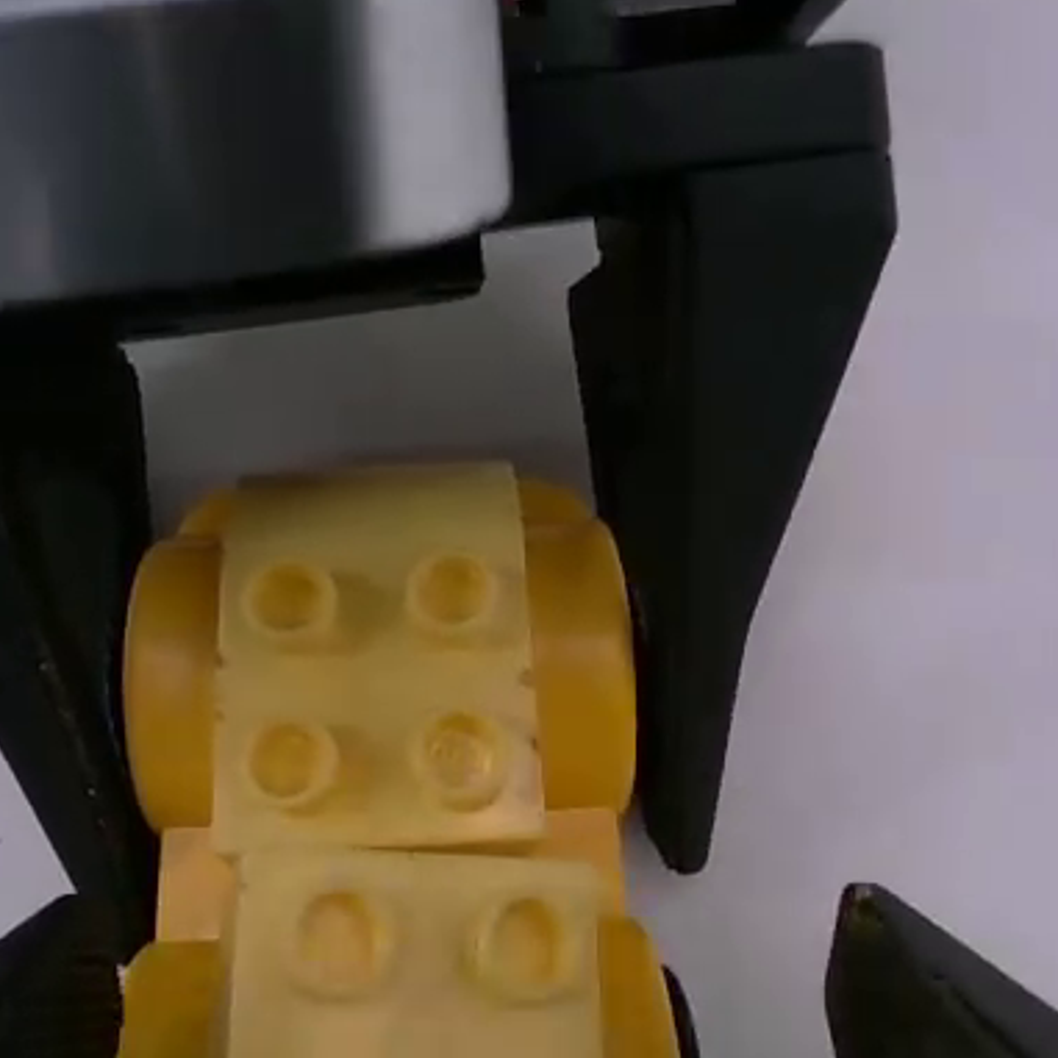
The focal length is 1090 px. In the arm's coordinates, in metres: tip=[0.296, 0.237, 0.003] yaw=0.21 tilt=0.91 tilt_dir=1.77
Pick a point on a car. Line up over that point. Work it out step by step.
Car: pixel (417, 998)
Where the gripper would land: (469, 952)
Gap right in the picture: about -0.004 m
Gap up in the picture: about -0.003 m
Picture right, in the arm's axes = (cos(yaw), sin(yaw)) = (cos(0.21), sin(0.21)) = (0.978, 0.208)
Picture up, in the arm's axes = (-sin(yaw), cos(yaw)) = (-0.208, 0.978)
Move = gap right * picture right + gap up * picture up = -0.004 * (0.978, 0.208) + (-0.003) * (-0.208, 0.978) = (-0.003, -0.004) m
Target = tip + move = (0.296, 0.237) + (-0.003, -0.004) = (0.293, 0.233) m
Length of the move = sqrt((-0.003)^2 + (-0.004)^2) = 0.005 m
Lined up before the move (within 0.02 m)? 0.005 < 0.02, so yes
